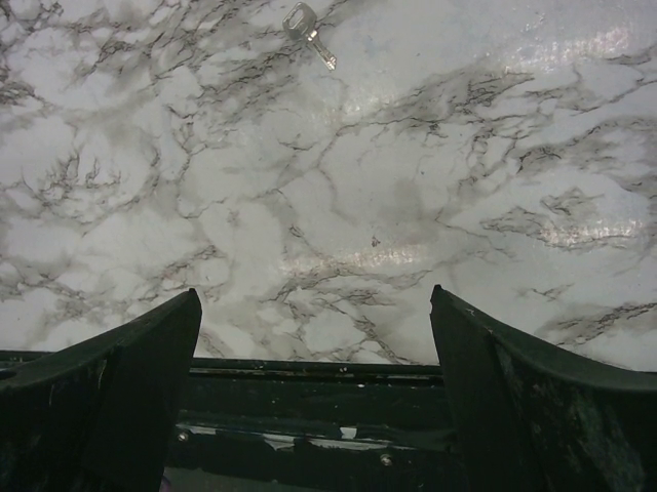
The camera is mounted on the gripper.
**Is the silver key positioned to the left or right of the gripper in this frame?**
Left.

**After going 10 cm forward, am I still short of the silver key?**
Yes.

